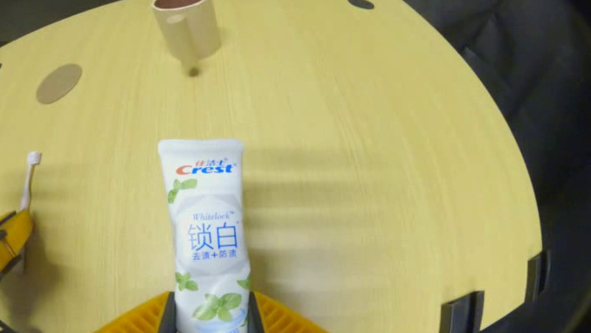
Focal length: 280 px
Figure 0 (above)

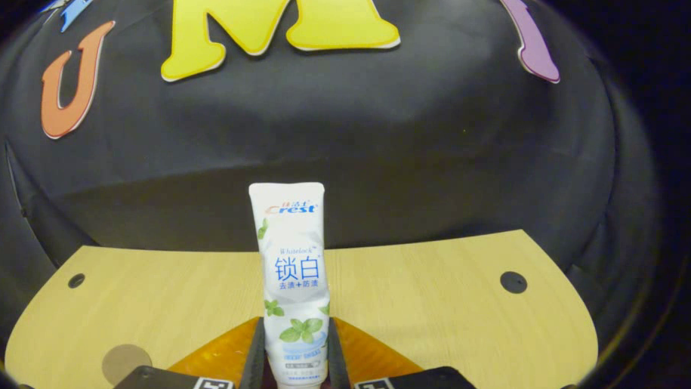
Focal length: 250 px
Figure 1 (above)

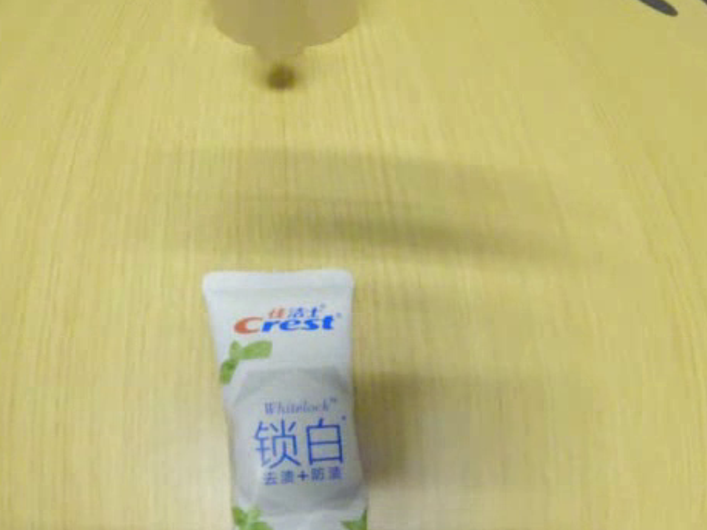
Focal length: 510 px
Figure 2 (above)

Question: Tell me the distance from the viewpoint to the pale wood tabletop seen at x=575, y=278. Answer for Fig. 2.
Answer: 175 mm

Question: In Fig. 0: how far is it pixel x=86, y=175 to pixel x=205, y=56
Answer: 216 mm

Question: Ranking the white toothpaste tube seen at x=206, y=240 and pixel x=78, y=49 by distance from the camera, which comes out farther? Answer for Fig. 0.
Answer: pixel x=78, y=49

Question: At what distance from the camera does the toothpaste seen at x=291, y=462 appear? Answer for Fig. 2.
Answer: 112 mm

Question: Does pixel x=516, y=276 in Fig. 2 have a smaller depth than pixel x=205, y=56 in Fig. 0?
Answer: yes

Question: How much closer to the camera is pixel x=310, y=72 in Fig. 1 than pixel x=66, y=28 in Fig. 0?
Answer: 59 mm

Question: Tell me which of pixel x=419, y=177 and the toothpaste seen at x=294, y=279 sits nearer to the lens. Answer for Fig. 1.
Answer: the toothpaste seen at x=294, y=279

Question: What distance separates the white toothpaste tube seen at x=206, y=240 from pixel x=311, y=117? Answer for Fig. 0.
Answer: 201 mm

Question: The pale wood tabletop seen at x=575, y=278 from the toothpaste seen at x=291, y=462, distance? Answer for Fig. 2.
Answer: 129 mm

